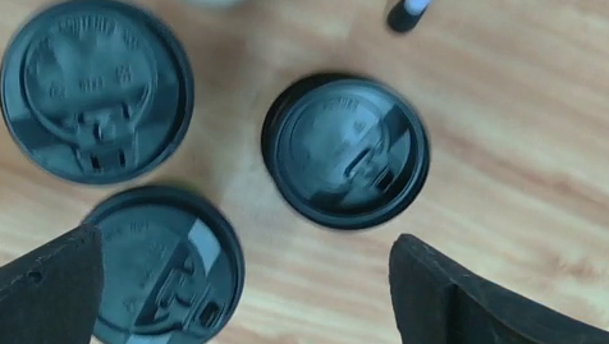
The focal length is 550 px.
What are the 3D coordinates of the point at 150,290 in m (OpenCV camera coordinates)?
(-0.075, 0.058, 0.264)

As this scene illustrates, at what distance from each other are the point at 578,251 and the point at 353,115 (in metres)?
0.23

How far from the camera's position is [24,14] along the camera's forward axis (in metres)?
0.34

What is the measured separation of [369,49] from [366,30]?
0.01 meters

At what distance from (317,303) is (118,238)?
0.19m

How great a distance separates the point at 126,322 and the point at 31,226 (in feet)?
0.47

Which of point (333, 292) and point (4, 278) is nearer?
point (4, 278)

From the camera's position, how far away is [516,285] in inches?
17.05

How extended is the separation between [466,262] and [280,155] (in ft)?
0.60

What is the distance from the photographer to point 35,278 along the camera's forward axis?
10.2cm

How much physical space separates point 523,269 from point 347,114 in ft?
0.69

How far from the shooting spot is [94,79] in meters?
0.24

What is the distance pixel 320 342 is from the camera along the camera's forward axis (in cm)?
41.3

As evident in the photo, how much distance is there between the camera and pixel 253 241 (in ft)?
1.28

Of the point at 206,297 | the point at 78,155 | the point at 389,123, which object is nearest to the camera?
the point at 78,155

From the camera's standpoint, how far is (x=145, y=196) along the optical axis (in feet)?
0.85

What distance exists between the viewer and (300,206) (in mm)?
338

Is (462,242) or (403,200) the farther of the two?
(462,242)

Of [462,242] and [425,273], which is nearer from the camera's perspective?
[425,273]

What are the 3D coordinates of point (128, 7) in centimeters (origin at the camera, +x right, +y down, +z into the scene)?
(-8.0, -7.5, 24.4)

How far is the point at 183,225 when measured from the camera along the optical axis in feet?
0.85

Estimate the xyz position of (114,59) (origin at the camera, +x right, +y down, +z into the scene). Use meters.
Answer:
(-0.086, -0.051, 0.244)

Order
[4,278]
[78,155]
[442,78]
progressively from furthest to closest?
[442,78], [78,155], [4,278]
